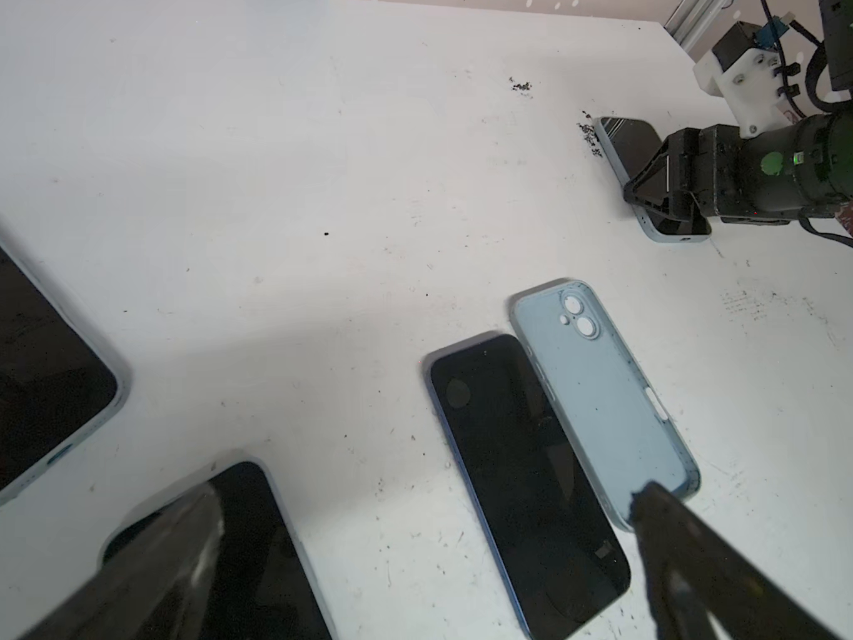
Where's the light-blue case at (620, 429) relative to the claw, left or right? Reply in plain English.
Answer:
With the gripper as reference, the light-blue case at (620, 429) sits to the right.
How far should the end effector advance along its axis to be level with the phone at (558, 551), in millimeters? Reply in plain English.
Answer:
The remaining forward travel before the fingers are even with the phone at (558, 551) is 77 mm.
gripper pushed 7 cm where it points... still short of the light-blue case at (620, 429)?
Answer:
Yep.
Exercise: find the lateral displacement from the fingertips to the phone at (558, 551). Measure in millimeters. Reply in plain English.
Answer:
The left-right offset of the phone at (558, 551) with respect to the end effector is 74 mm right.
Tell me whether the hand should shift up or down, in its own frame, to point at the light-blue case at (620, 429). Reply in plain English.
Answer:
In the gripper's own frame, pointing straight at the light-blue case at (620, 429) requires the gripper to move down.
